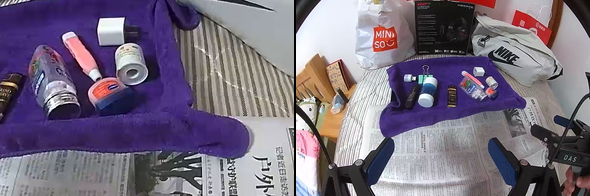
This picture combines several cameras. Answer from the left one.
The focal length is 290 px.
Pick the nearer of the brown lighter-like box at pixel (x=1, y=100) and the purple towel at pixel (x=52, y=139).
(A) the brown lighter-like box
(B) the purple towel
(B) the purple towel
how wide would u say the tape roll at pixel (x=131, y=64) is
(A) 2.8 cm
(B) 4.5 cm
(A) 2.8 cm
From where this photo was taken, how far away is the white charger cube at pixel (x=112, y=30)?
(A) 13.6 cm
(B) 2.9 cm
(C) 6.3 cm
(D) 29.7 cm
(D) 29.7 cm
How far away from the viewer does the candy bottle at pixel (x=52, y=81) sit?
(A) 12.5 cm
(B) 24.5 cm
(B) 24.5 cm
